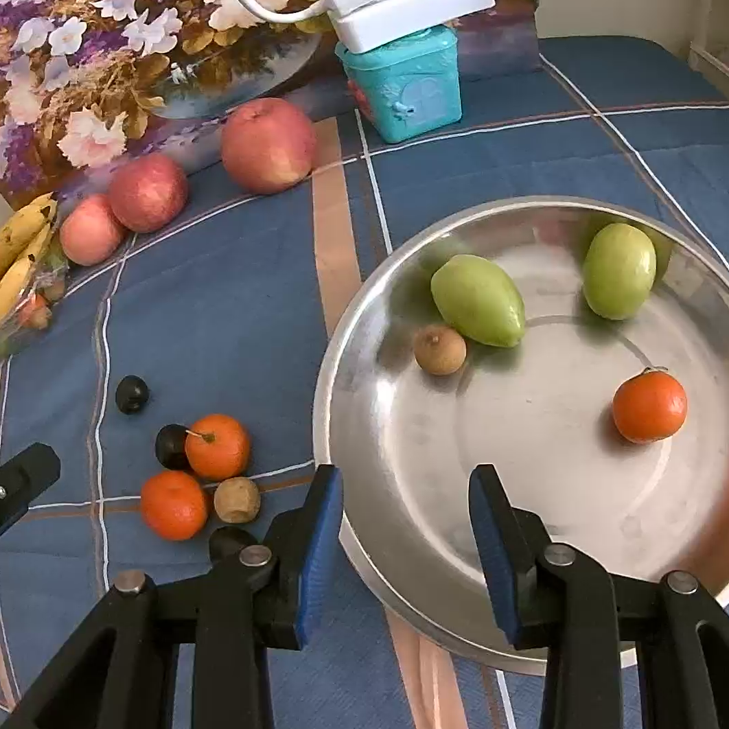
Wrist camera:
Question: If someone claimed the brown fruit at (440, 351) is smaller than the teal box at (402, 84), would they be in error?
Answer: No

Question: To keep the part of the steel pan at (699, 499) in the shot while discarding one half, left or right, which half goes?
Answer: Left

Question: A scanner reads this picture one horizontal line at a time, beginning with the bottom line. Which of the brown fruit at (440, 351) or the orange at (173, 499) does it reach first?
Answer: The orange

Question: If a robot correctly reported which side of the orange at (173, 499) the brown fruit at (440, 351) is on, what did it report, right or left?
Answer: Right

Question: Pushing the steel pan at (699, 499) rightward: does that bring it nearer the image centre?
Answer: No

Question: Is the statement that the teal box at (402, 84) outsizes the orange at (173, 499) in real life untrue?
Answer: No

